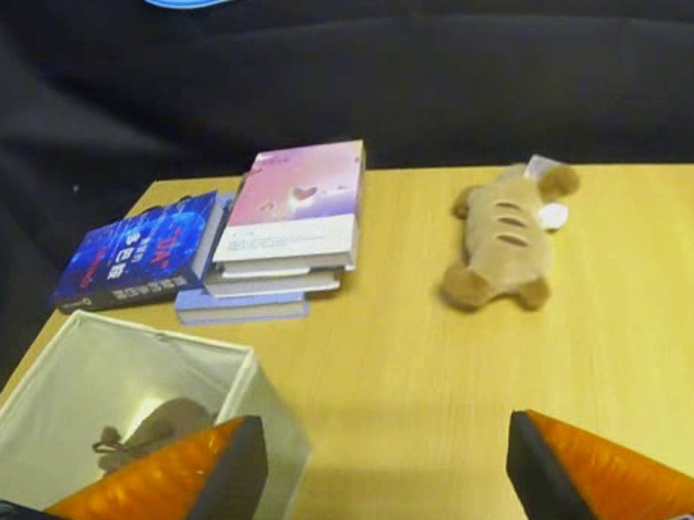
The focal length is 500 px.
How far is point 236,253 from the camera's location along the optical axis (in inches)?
21.23

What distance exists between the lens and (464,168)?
78.0 centimetres

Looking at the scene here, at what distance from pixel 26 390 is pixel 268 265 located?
0.970ft

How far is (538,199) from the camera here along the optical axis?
580 millimetres

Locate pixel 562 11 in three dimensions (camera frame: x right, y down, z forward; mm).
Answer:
(312, -419, 599)

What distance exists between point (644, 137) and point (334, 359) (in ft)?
2.203

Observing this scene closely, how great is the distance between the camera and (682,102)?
0.670 meters

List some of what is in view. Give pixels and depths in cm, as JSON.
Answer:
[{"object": "brown plush toy", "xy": [501, 237], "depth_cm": 52.7}, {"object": "pale storage box", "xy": [117, 423], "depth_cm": 47.4}]

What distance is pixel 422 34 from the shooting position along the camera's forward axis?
66.4 centimetres

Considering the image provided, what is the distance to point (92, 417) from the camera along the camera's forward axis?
0.442m

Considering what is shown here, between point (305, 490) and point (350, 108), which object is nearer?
point (305, 490)

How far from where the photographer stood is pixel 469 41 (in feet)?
2.170

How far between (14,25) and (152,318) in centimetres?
72.0

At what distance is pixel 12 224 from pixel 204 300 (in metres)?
0.667

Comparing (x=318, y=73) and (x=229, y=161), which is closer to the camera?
(x=318, y=73)

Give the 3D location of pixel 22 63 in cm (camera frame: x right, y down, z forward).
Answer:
(-66.6, -43.3, 77.2)

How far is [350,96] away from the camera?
2.492 ft

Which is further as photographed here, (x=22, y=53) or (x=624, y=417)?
(x=22, y=53)
